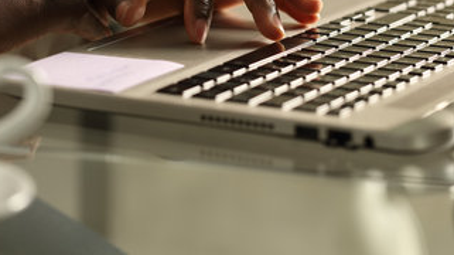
- Need to know how long the white paper is before moving on. In inches, please.
- 3.4 inches
- Find the distance between the laptop keyboard and the camera. In inches, please.
- 46.3 inches
- What's the depth to the white paper, in inches?
- 44.5 inches
